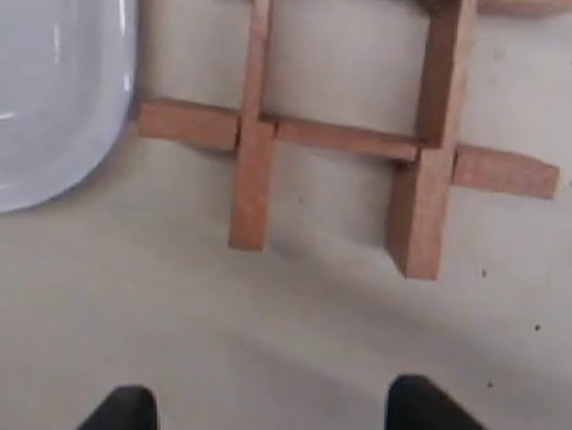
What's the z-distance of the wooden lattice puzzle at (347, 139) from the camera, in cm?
Somewhere near 15.8 cm.
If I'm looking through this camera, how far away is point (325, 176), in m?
The camera is 0.178 m from point (325, 176).
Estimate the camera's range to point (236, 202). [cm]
I'd say 15.5 cm.
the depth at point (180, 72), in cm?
It's about 17.4 cm away.
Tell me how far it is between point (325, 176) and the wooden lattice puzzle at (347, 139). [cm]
About 2.1 cm.
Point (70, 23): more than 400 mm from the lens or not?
no
